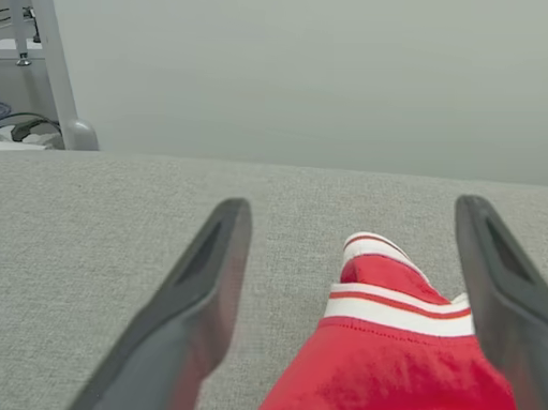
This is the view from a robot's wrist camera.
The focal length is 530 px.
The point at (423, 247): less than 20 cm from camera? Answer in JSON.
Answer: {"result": false}
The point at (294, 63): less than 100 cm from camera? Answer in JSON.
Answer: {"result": true}
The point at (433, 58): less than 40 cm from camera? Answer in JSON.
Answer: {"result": false}
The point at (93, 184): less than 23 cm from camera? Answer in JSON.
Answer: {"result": false}
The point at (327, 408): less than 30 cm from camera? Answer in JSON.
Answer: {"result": true}
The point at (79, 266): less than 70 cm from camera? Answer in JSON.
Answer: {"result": true}
